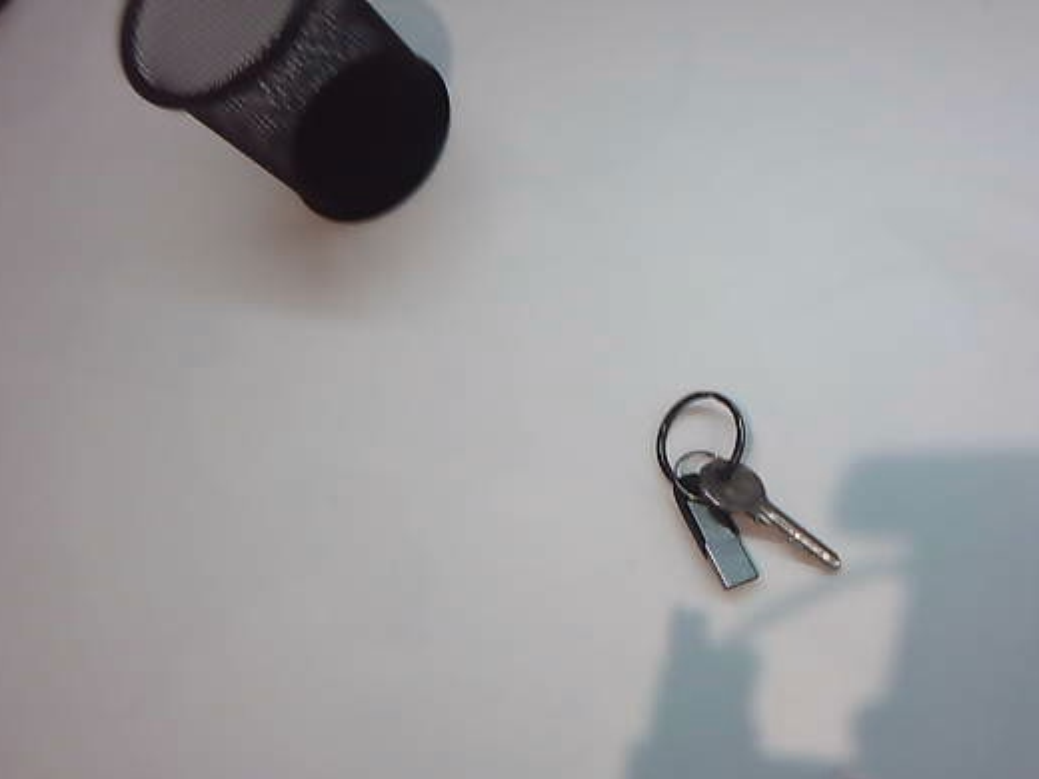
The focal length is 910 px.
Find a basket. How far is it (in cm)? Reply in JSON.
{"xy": [292, 90], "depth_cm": 33.4}
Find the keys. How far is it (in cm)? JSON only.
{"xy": [722, 490], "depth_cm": 30.8}
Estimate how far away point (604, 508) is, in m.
0.330
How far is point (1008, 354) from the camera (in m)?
0.288
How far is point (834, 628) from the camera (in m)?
0.290
